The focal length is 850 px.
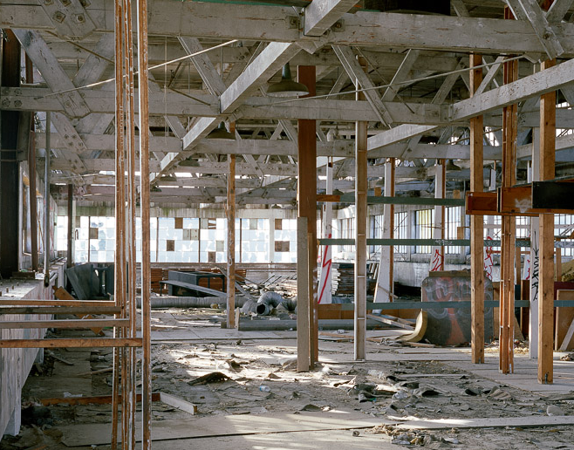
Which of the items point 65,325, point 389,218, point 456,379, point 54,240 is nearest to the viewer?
point 65,325

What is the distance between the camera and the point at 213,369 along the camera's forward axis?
13.4 metres

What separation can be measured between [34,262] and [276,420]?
24.1 ft

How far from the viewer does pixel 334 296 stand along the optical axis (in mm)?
24589

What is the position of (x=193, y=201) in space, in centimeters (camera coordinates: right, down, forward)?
(-452, -114, 4180)

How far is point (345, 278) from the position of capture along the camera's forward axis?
29.7 metres

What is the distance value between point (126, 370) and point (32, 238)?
8942 millimetres

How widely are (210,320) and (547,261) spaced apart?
1181 cm

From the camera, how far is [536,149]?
13549 millimetres

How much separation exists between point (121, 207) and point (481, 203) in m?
6.76

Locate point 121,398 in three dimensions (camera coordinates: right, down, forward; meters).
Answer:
(-1.65, 1.74, 8.57)

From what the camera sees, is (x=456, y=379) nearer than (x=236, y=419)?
No

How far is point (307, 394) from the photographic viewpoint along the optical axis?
11.1m

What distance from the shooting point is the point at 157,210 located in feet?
170

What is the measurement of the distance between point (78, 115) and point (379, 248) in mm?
28128

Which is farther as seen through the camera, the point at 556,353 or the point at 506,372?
the point at 556,353

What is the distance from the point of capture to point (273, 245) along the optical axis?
51.0 m

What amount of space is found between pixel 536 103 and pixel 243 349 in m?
6.91

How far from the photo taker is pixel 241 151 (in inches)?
754

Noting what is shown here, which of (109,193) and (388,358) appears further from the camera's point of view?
(109,193)

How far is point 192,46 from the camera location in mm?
12970

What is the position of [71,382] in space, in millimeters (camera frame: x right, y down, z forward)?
(-3113, 2282, 12436)

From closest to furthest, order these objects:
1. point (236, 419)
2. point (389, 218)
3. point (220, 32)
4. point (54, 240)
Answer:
point (220, 32) → point (236, 419) → point (389, 218) → point (54, 240)
